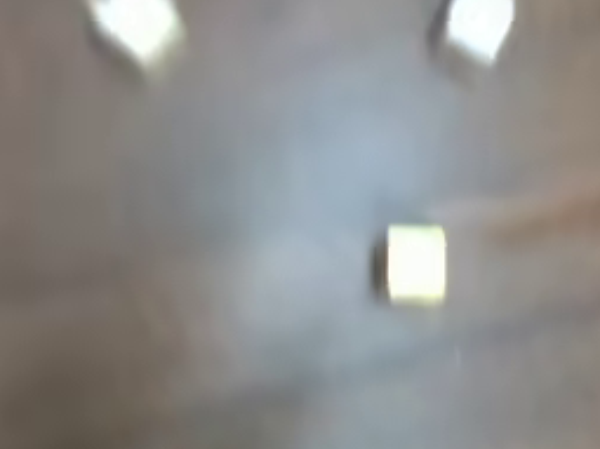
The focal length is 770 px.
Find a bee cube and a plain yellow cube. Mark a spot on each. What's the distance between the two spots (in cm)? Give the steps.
Bee cube: pixel (132, 8), depth: about 36.1 cm
Plain yellow cube: pixel (415, 243), depth: about 39.3 cm
Difference in the image plane: about 17.3 cm
Depth difference = 39.3 - 36.1 = 3.2 cm
Total distance = sqrt(difference in the image plane^2 + depth difference^2) = sqrt(17.3^2 + 3.2^2) = 17.6 cm
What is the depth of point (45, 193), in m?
0.379
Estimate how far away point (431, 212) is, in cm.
42.5
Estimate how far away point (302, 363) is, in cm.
40.7
